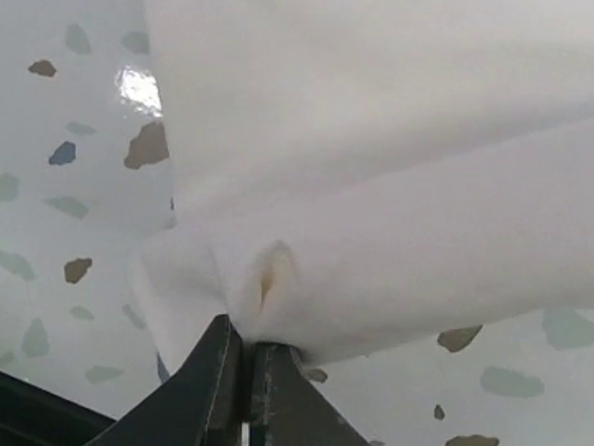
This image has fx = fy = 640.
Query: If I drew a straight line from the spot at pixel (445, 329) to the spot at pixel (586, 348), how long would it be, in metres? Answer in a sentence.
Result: Between the spot at pixel (445, 329) and the spot at pixel (586, 348), the distance is 0.046m.
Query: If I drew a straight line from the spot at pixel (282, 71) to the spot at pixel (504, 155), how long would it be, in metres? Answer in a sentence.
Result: Between the spot at pixel (282, 71) and the spot at pixel (504, 155), the distance is 0.072m.
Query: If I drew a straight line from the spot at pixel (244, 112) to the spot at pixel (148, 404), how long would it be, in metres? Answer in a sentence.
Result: Between the spot at pixel (244, 112) and the spot at pixel (148, 404), the distance is 0.123m.
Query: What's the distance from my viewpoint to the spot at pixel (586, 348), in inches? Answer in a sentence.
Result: From the lens, the spot at pixel (586, 348) is about 8.2in away.
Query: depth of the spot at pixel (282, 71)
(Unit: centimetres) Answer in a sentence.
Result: The spot at pixel (282, 71) lies at roughly 19.5cm from the camera.
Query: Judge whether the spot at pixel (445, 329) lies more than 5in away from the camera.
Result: yes
